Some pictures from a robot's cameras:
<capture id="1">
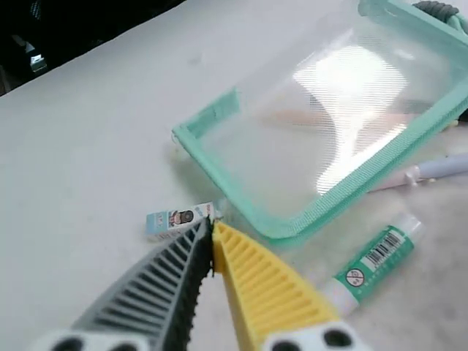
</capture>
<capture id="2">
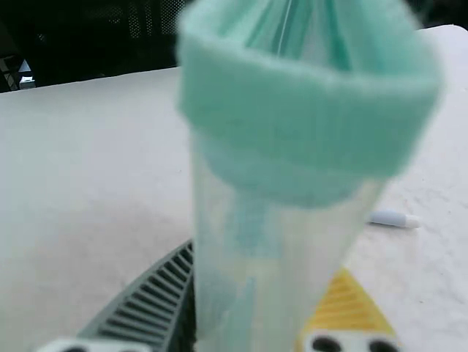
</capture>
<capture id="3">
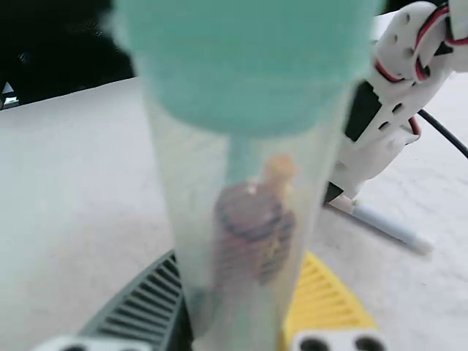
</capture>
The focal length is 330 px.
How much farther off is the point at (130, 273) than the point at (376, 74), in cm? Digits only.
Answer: 5.7
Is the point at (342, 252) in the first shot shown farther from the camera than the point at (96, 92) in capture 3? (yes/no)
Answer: No
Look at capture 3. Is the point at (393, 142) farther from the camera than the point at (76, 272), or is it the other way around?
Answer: point at (76, 272)
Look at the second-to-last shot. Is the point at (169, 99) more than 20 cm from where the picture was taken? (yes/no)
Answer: Yes
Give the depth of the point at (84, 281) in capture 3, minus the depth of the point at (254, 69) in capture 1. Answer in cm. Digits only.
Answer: -7.4
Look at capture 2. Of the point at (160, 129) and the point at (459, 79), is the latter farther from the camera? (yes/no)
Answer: Yes
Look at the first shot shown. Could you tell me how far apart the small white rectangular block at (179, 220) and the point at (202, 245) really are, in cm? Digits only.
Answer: 11.6
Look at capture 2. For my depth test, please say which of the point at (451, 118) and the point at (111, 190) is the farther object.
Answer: point at (451, 118)
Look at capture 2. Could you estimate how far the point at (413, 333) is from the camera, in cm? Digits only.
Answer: 22.0
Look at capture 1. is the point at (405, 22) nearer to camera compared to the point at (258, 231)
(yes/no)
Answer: No
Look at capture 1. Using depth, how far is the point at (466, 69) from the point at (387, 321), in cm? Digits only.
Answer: 19.1
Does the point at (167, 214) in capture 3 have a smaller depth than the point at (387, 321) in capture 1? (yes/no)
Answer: No
